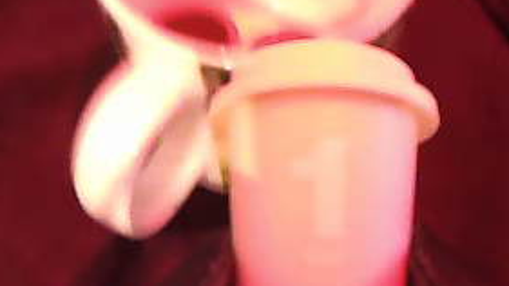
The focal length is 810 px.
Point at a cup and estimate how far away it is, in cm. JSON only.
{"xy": [321, 123], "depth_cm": 11.8}
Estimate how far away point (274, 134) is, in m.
0.119
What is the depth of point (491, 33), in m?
0.270
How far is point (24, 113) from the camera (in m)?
0.241
